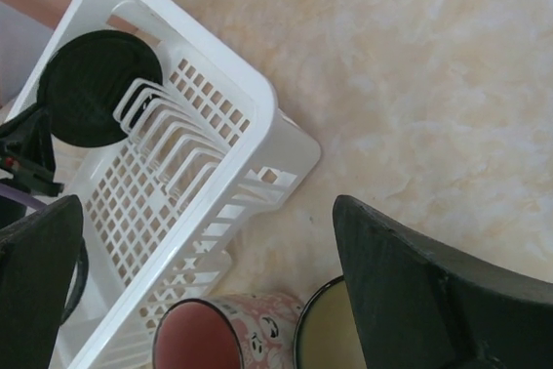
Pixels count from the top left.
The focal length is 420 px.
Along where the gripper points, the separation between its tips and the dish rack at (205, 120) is 25.7 centimeters.
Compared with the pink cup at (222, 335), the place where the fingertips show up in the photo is higher.
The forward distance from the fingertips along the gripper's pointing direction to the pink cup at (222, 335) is 0.5 centimeters.
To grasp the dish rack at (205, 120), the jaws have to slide left.
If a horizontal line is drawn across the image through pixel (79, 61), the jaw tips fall below it.
